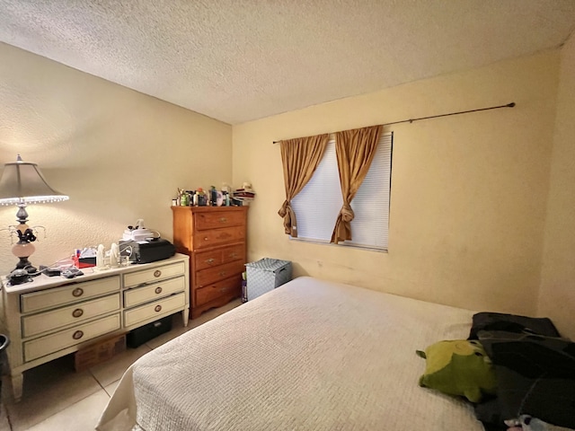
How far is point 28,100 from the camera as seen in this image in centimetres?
177

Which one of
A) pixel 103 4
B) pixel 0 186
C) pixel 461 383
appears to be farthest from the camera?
pixel 0 186

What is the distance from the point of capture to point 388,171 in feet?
7.40

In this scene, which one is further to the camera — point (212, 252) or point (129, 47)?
point (212, 252)

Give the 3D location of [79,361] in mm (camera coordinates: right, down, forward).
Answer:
(-1609, 1130, 1776)

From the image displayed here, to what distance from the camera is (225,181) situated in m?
3.29

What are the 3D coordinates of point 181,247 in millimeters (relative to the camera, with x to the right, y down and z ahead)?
(-1235, 370, 2664)

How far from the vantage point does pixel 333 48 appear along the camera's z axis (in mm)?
1652

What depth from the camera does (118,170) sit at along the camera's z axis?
2.27 metres

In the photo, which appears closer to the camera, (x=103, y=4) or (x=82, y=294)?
(x=103, y=4)

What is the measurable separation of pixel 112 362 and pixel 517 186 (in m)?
3.51

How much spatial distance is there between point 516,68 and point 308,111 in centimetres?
176

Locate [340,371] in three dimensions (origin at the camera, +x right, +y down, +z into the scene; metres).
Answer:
(0.26, 0.78, 1.15)

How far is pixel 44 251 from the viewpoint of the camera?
6.14 ft

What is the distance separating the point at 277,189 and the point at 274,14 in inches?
72.2

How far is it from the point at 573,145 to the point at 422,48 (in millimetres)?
1112

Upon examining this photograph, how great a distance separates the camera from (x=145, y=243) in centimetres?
216

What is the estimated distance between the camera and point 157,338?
2266 millimetres

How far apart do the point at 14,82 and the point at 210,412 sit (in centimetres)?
260

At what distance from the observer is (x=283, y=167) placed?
2.85m

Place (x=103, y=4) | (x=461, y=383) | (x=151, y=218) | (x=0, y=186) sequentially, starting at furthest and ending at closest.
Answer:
(x=151, y=218) > (x=0, y=186) > (x=103, y=4) > (x=461, y=383)

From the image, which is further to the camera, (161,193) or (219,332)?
(161,193)

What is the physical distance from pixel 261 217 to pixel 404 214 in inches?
68.8
